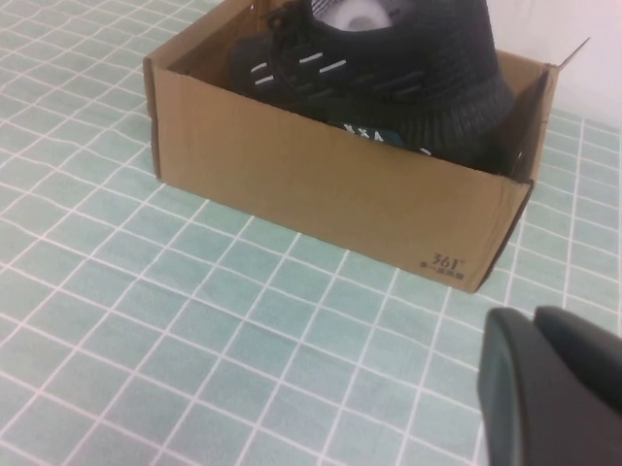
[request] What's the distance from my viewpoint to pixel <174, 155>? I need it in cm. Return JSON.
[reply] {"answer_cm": 53.7}
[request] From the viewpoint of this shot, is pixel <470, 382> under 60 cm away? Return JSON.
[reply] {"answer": true}
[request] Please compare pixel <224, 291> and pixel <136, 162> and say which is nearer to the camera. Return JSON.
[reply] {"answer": "pixel <224, 291>"}
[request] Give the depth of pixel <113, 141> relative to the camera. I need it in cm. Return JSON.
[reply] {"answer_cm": 62.1}
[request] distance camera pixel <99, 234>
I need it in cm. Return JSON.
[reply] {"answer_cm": 51.6}
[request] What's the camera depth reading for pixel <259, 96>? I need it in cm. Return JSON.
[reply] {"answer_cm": 47.7}
